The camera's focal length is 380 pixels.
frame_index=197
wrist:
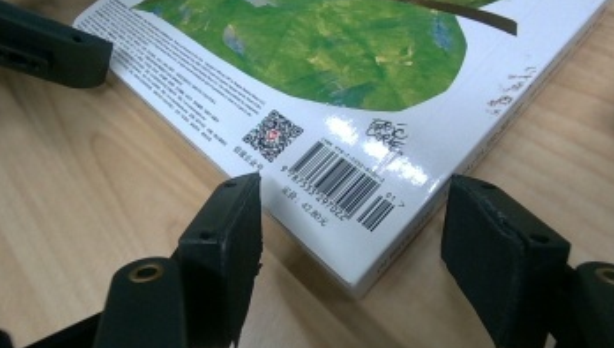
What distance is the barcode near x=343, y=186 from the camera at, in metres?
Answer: Around 0.097 m
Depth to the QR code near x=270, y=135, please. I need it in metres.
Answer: Around 0.117 m
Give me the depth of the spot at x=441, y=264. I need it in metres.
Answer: Around 0.106 m
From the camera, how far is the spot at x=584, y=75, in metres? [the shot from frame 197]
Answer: Around 0.126 m
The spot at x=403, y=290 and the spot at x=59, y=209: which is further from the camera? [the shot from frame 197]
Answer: The spot at x=59, y=209
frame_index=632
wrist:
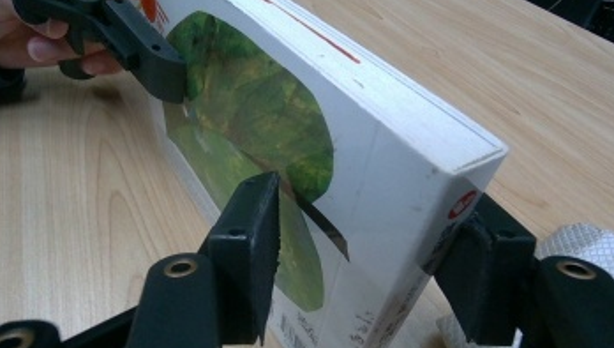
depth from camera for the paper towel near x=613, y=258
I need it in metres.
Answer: Around 0.157 m
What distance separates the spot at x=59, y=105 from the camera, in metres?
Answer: Around 0.271 m
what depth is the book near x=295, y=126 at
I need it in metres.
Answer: Around 0.089 m
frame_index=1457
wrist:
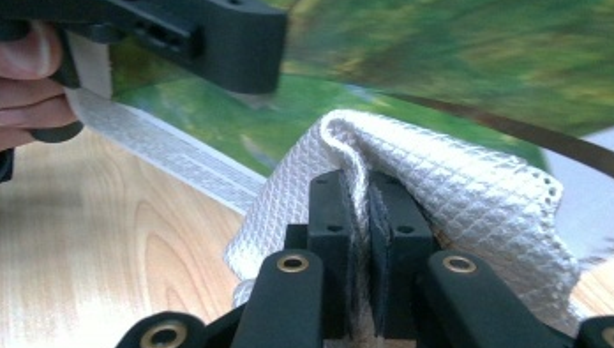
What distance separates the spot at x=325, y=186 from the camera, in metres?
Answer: Around 0.097 m
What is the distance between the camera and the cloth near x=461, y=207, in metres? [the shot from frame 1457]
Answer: Around 0.087 m
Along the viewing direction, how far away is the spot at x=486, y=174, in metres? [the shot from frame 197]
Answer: Around 0.114 m
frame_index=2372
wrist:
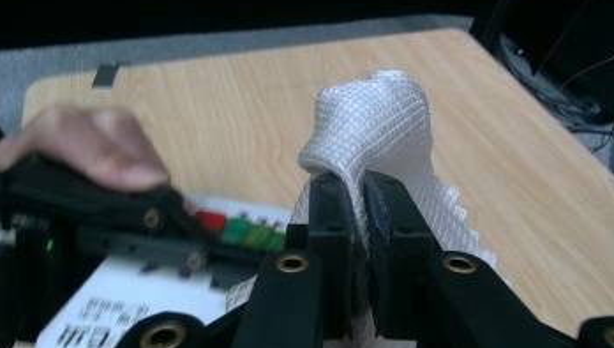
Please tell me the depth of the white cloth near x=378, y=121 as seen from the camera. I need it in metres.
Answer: Around 0.121 m
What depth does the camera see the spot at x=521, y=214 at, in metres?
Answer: Around 0.375 m
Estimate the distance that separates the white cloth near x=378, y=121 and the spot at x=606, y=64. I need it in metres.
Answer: Around 1.539 m
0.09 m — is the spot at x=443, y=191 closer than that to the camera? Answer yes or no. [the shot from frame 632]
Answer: Yes
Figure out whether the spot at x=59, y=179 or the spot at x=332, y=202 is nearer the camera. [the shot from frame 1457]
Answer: The spot at x=332, y=202
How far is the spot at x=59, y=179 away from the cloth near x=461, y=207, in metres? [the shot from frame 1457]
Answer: Around 0.264 m
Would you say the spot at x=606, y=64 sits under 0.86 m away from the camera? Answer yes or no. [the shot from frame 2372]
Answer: No
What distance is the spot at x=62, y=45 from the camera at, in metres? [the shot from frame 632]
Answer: Around 0.219 m
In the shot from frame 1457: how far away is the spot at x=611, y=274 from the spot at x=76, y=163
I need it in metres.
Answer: Around 0.344 m
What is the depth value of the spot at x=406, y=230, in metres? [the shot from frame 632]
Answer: Around 0.071 m
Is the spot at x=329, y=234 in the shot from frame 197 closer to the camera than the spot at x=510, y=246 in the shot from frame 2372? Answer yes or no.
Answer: Yes
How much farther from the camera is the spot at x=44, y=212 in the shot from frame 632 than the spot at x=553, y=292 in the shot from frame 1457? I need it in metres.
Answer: 0.121 m
